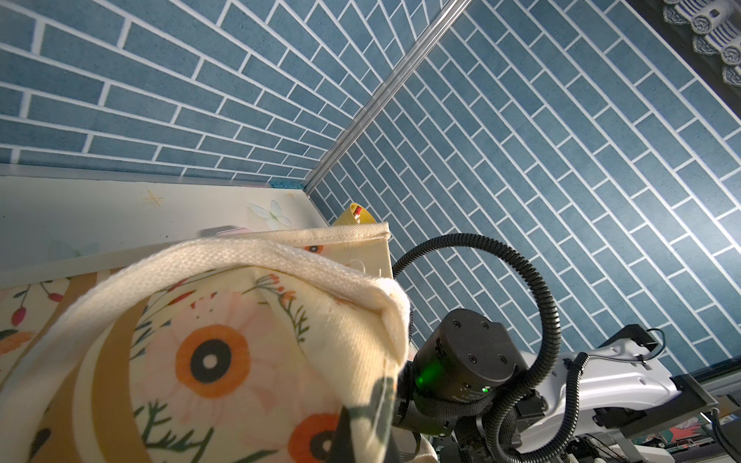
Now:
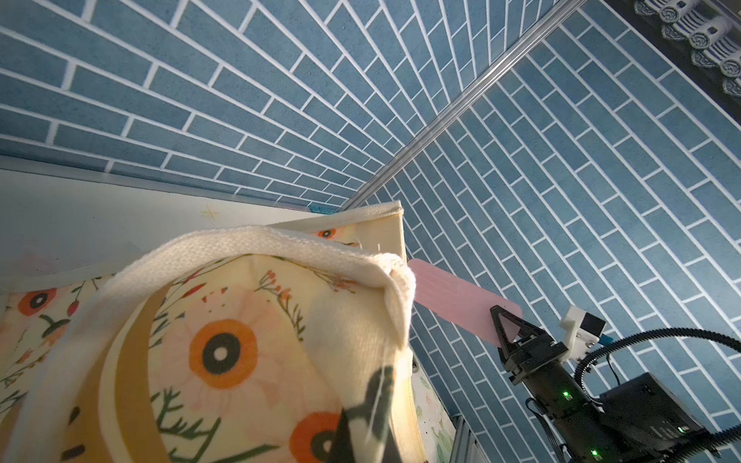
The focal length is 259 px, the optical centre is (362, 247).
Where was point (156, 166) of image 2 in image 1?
[76, 151]
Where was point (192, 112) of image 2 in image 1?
[106, 82]
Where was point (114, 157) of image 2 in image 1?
[19, 145]
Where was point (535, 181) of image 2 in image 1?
[495, 130]
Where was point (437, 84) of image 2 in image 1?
[388, 33]
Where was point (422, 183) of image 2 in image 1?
[385, 145]
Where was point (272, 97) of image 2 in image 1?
[202, 59]
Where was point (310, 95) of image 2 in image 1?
[247, 53]
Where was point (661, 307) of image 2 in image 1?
[611, 239]
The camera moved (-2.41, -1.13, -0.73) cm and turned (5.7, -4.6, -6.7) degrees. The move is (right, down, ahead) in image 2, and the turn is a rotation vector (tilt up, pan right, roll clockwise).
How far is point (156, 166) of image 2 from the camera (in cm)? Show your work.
In image 1: (76, 151)
Lens distortion: small
Corrected for the turn = (76, 151) rotated by (-5.7, 4.6, 6.7) degrees = (137, 158)
Disparity in x = 137 - 156 = -19 px
Pixels from centre = 137 - 362 = -225 px
Depth = (focal length * move right - pixels from centre * move ahead) / disparity = (259 * (-2.41) - (-225) * (-0.73)) / (-19) = (-624.19 - 164.25) / (-19) = -788.44 / (-19) = 41.5 cm
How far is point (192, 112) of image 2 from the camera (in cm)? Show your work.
In image 1: (106, 82)
Lens distortion: small, but non-square pixels can throw off triangulation
Depth ~ 37.4 cm
